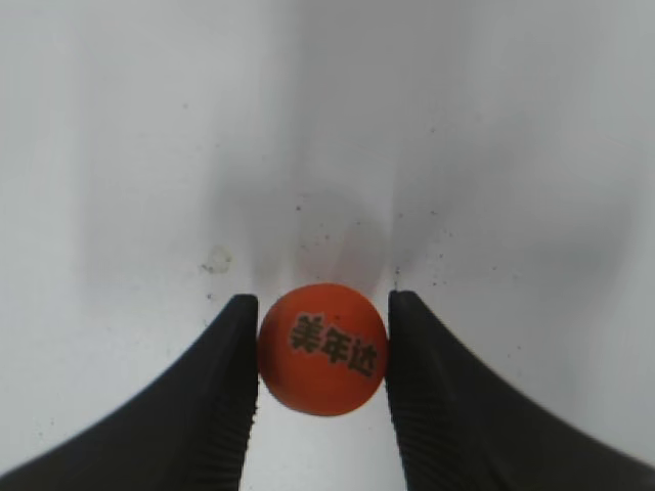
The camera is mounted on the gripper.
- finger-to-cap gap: 17 millimeters.
